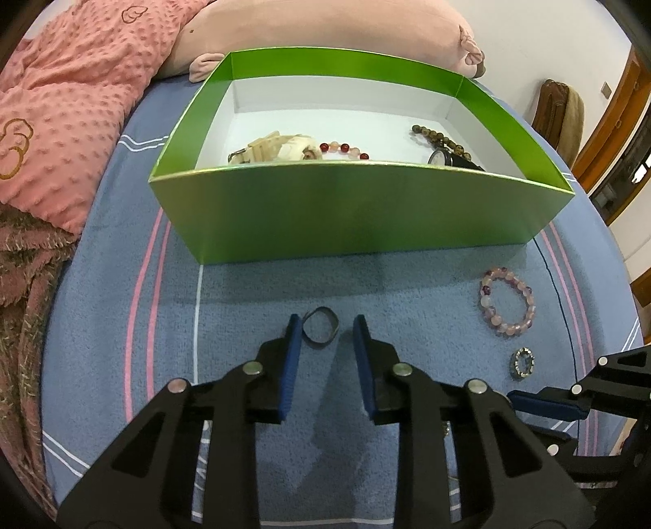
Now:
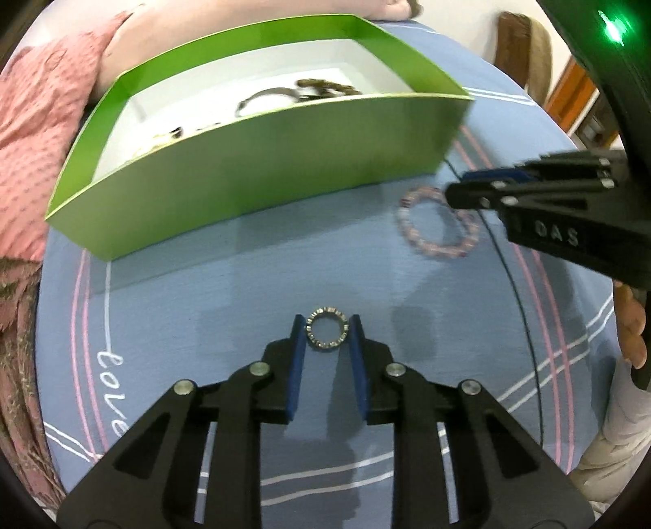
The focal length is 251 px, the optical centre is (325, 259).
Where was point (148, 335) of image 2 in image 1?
hidden
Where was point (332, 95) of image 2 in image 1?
[447, 150]
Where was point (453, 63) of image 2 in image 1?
hidden
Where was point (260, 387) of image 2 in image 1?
on the gripper
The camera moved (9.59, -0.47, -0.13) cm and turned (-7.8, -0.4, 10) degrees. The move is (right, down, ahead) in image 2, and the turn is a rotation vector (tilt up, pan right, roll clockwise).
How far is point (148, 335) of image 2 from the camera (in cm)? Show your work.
Same point in image 1: hidden, so can't triangulate
Depth by eye ≈ 12.4 cm
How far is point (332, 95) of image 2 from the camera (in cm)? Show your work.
Same point in image 1: (447, 150)
Lens distortion: too large to triangulate
Depth by eye ≈ 19.9 cm
